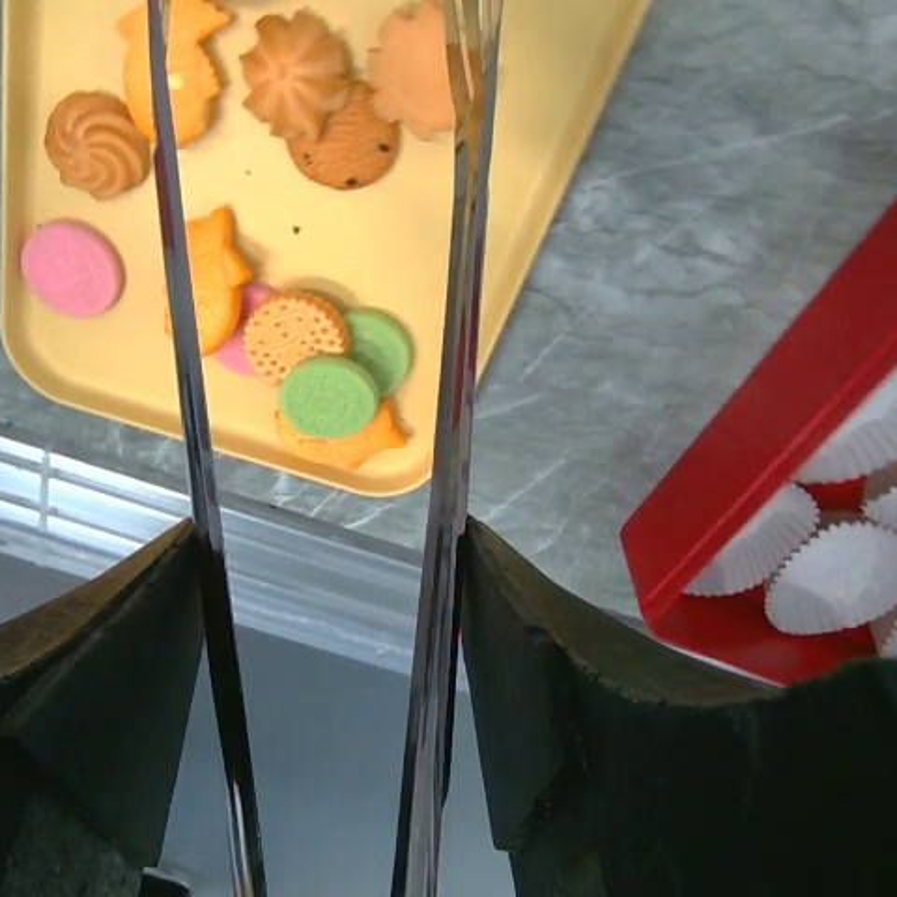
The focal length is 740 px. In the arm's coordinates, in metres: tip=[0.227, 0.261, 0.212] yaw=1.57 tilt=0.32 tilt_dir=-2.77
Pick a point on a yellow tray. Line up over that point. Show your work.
Yellow tray: pixel (367, 247)
Spot straight below the gripper: (407, 238)
Error right in the image ≈ -0.018 m
Error up in the image ≈ -0.004 m
Image right, in the arm's axes = (cos(yaw), sin(yaw)) = (cos(1.57), sin(1.57)) = (0.001, 1.000)
Image up, in the arm's axes = (-sin(yaw), cos(yaw)) = (-1.000, 0.001)
Move = error right × image right + error up × image up = -0.018 × (0.001, 1.000) + (-0.004) × (-1.000, 0.001) = (0.004, -0.018) m
Target = tip + move = (0.227, 0.261) + (0.004, -0.018) = (0.231, 0.243) m
Length of the move = √(0.004² + (-0.018)²) = 0.018 m
Lined up before the move (within 0.02 m)? 0.018 < 0.02, so yes
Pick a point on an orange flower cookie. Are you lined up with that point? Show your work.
Orange flower cookie: pixel (296, 66)
Spot straight below the gripper: (407, 238)
Error right in the image ≈ -0.041 m
Error up in the image ≈ 0.068 m
Image right, in the arm's axes = (cos(yaw), sin(yaw)) = (cos(1.57), sin(1.57)) = (0.001, 1.000)
Image up, in the arm's axes = (-sin(yaw), cos(yaw)) = (-1.000, 0.001)
Move = error right × image right + error up × image up = -0.041 × (0.001, 1.000) + 0.068 × (-1.000, 0.001) = (-0.068, -0.041) m
Target = tip + move = (0.227, 0.261) + (-0.068, -0.041) = (0.159, 0.220) m
Length of the move = √((-0.068)² + (-0.041)²) = 0.079 m
Lined up (within 0.02 m)? 0.079 ≥ 0.02, so no
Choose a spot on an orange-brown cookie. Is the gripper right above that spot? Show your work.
Orange-brown cookie: pixel (354, 154)
Spot straight below the gripper: (407, 238)
Error right in the image ≈ -0.022 m
Error up in the image ≈ 0.036 m
Image right, in the arm's axes = (cos(yaw), sin(yaw)) = (cos(1.57), sin(1.57)) = (0.001, 1.000)
Image up, in the arm's axes = (-sin(yaw), cos(yaw)) = (-1.000, 0.001)
Move = error right × image right + error up × image up = -0.022 × (0.001, 1.000) + 0.036 × (-1.000, 0.001) = (-0.036, -0.022) m
Target = tip + move = (0.227, 0.261) + (-0.036, -0.022) = (0.191, 0.239) m
Length of the move = √((-0.036)² + (-0.022)²) = 0.042 m
Lined up (within 0.02 m)? 0.042 ≥ 0.02, so no
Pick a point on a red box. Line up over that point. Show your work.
Red box: pixel (873, 313)
Spot straight below the gripper: (407, 238)
Error right in the image ≈ 0.177 m
Error up in the image ≈ -0.012 m
Image right, in the arm's axes = (cos(yaw), sin(yaw)) = (cos(1.57), sin(1.57)) = (0.001, 1.000)
Image up, in the arm's axes = (-sin(yaw), cos(yaw)) = (-1.000, 0.001)
Move = error right × image right + error up × image up = 0.177 × (0.001, 1.000) + (-0.012) × (-1.000, 0.001) = (0.012, 0.177) m
Target = tip + move = (0.227, 0.261) + (0.012, 0.177) = (0.239, 0.438) m
Length of the move = √(0.012² + 0.177²) = 0.177 m
Lined up before the move (within 0.02 m)? 0.177 ≥ 0.02, so no
